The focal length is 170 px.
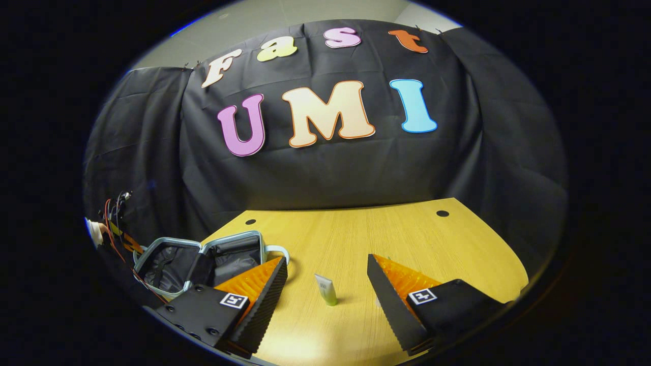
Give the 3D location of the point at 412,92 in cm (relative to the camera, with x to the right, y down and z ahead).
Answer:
(39.0, -48.9, 53.6)

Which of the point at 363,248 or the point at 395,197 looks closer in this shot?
the point at 363,248

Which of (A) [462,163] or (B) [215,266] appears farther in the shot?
(A) [462,163]

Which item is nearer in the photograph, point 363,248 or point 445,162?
point 363,248

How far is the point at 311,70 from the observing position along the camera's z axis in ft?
1.94

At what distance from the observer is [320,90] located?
2.029 ft

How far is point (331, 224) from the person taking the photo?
25.49 inches

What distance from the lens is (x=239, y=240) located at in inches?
19.37

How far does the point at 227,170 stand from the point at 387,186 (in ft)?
2.75

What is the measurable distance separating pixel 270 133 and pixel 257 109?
161 millimetres

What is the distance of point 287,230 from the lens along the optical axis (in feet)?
2.10

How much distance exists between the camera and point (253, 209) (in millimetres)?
858

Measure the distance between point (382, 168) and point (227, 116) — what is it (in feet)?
2.78

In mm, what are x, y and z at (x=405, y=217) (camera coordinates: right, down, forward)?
(332, 138, 609)

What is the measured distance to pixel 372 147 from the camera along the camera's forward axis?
65.9 cm

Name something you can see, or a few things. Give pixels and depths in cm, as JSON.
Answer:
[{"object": "wooden table", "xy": [386, 239], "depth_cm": 50.2}, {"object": "small white-and-green skin care tube", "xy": [326, 290], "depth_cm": 24.5}]

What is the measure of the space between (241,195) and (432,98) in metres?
1.13

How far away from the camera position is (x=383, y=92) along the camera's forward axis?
1.885ft
